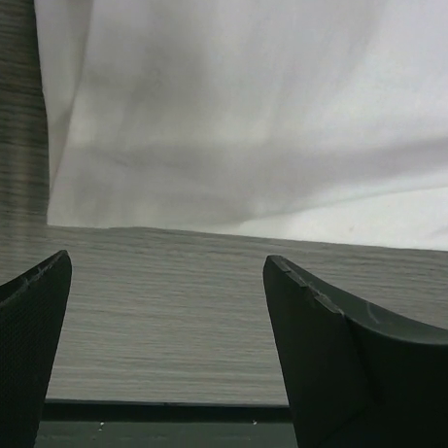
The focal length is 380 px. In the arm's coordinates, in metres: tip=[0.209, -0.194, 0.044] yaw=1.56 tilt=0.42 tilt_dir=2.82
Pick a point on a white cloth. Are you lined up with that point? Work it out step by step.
White cloth: at (275, 107)
Going straight down, the gripper lands at: (161, 222)
Gap right in the image: about 0.047 m
Gap up in the image: about 0.053 m
Image right, in the arm's axes = (cos(yaw), sin(yaw)) = (cos(1.56), sin(1.56)) = (0.011, 1.000)
Image up, in the arm's axes = (-sin(yaw), cos(yaw)) = (-1.000, 0.011)
Move = gap right * image right + gap up * image up = 0.047 * (0.011, 1.000) + 0.053 * (-1.000, 0.011) = (-0.052, 0.048) m
Goal = tip + move = (0.209, -0.194) + (-0.052, 0.048) = (0.157, -0.146) m
Length of the move = sqrt((-0.052)^2 + 0.048^2) = 0.071 m
Lined up (within 0.02 m)? 0.071 >= 0.02, so no
